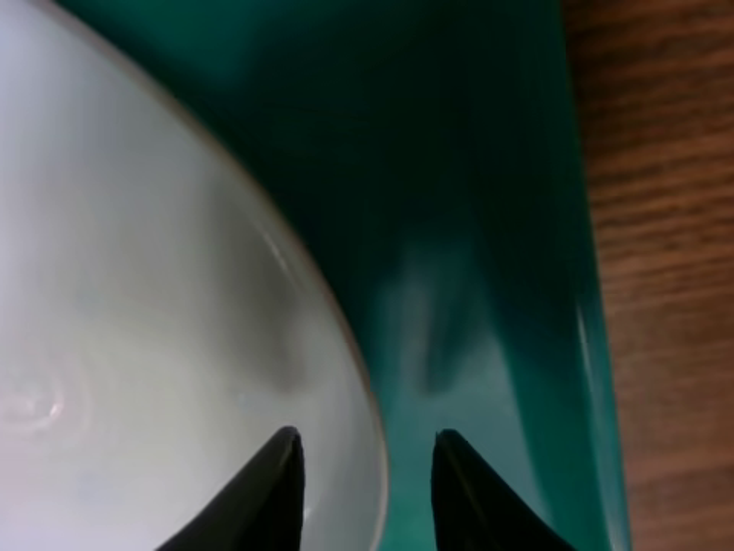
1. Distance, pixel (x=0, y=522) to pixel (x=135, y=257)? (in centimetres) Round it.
Close to 10 cm.
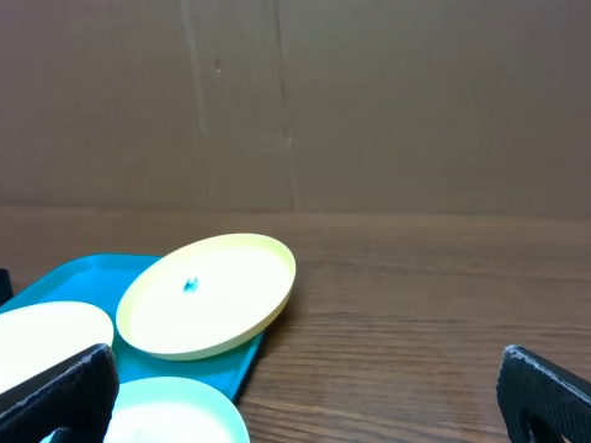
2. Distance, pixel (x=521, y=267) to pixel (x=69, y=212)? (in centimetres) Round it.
Close to 75 cm.
